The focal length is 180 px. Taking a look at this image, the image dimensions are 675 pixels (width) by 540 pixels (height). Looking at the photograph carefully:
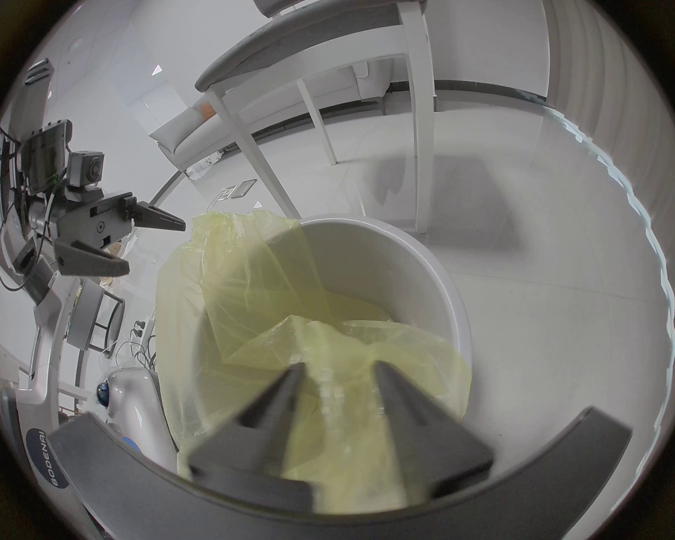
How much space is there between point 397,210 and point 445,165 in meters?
0.275

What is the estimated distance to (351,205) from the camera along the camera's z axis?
0.520 metres

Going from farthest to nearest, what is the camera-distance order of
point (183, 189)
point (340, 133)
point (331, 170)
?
point (183, 189) → point (340, 133) → point (331, 170)

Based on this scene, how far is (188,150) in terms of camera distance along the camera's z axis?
134.2 centimetres

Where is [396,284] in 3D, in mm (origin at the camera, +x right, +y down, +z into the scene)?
(59, 14, 177)

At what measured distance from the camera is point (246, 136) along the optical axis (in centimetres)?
29.2

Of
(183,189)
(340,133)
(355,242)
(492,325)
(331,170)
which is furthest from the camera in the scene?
(183,189)

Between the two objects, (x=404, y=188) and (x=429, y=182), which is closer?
(x=429, y=182)

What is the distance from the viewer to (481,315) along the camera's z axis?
274mm

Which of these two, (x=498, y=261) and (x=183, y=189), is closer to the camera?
(x=498, y=261)

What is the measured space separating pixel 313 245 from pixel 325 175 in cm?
57.6

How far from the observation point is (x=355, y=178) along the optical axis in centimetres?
58.4

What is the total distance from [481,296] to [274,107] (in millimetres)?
1475

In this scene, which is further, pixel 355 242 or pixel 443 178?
pixel 443 178

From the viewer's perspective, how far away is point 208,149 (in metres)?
1.314

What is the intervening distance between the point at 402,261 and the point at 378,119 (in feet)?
3.687

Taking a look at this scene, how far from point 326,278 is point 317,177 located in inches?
22.72

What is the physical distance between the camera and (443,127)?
2.053 ft

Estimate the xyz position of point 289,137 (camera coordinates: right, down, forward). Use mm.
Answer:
(-340, -955, 1103)

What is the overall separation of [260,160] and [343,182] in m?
0.320

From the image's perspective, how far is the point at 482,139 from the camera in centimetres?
51.8

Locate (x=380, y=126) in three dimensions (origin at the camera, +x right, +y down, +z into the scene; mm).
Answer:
(225, -751, 780)

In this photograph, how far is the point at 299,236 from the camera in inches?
7.01
